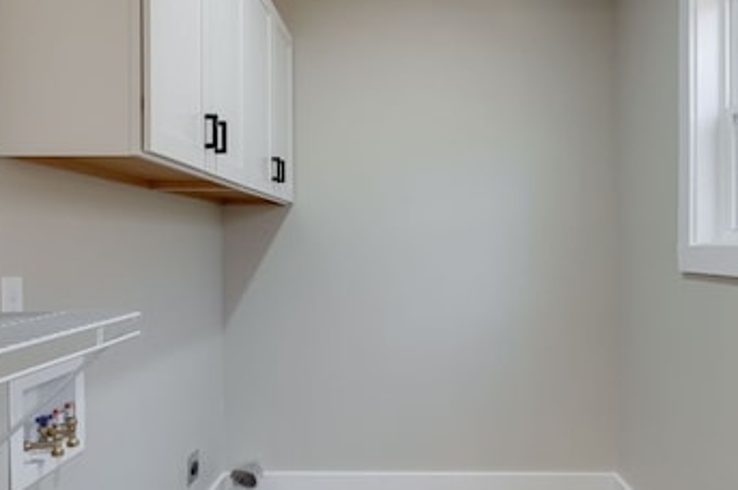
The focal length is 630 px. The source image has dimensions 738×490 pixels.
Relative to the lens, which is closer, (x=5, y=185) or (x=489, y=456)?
(x=5, y=185)

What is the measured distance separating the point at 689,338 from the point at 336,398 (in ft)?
5.17

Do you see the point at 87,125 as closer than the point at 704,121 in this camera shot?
Yes

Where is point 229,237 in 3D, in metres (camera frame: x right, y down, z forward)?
(-0.61, -0.04, 2.98)

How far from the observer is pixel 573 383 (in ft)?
9.17

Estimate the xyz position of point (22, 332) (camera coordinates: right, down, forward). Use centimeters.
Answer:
(-57, 15, 117)

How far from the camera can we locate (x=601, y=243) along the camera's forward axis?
2765mm

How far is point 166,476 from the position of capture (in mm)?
2375

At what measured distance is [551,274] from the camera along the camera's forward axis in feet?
9.18

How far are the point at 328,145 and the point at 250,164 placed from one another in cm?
75

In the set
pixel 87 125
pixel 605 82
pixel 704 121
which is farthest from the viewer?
pixel 605 82

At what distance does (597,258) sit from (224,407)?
5.96 ft

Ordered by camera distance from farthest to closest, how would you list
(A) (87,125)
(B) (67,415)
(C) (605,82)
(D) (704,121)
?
(C) (605,82)
(D) (704,121)
(B) (67,415)
(A) (87,125)

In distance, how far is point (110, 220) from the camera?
191 centimetres

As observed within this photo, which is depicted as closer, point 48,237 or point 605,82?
point 48,237

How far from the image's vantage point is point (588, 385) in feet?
9.15

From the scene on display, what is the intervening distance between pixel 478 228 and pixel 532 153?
0.42 meters

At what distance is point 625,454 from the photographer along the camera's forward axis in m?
2.67

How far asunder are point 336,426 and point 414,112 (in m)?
1.47

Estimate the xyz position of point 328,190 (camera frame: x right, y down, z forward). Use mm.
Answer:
(-165, -251, 2928)

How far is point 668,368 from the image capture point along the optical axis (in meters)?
2.22

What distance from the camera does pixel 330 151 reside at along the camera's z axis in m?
2.92

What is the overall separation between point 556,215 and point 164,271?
164 centimetres
